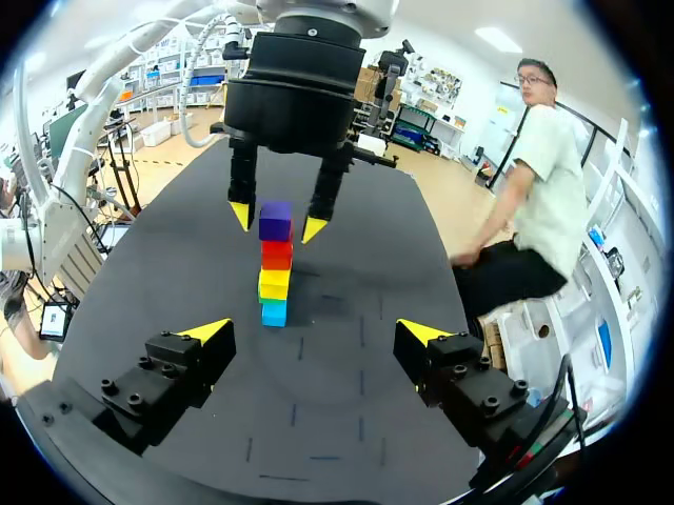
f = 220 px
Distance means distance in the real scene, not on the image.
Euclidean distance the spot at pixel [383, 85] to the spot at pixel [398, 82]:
112 centimetres
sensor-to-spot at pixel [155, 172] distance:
162 centimetres
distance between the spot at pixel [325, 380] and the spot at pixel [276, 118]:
27 centimetres
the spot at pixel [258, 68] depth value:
9 centimetres
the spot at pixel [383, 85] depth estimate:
177 centimetres
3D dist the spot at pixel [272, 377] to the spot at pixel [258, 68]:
29 centimetres
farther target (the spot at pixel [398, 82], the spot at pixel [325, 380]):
The spot at pixel [398, 82]
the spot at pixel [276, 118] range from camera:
9 centimetres
